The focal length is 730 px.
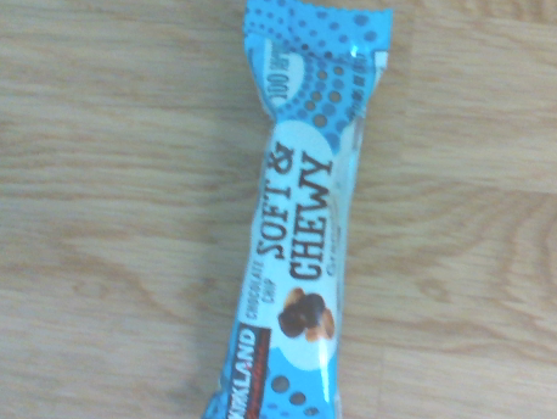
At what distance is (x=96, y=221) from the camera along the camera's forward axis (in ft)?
0.703

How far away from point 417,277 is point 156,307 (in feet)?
0.255

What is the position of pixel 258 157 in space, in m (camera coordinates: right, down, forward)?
(-0.006, -0.015, 0.220)

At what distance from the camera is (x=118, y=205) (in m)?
0.215

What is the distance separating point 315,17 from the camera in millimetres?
200

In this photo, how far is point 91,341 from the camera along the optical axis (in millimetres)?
213

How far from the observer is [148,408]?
0.214m

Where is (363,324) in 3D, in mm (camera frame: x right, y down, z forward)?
(25, 34, 219)

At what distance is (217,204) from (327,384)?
0.199ft

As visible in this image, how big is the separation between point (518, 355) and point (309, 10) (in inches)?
4.70

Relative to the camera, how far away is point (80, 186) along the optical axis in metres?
0.214

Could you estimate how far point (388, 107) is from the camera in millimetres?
223

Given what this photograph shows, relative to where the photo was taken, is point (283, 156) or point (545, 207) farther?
point (545, 207)

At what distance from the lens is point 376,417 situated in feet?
0.719

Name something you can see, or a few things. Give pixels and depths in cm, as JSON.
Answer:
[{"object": "protein bar", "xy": [296, 257], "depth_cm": 19.5}]

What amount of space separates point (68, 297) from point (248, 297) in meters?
0.054
